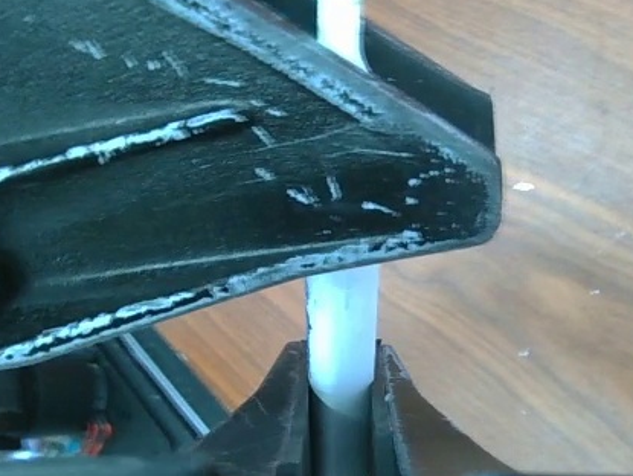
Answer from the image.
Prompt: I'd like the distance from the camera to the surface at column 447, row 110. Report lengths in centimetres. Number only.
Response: 8.4

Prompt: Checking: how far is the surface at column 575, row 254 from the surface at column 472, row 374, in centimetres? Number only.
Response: 8.3

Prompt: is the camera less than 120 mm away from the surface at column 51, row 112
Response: Yes

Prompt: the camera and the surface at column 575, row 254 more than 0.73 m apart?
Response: No

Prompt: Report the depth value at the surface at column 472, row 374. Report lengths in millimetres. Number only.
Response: 316

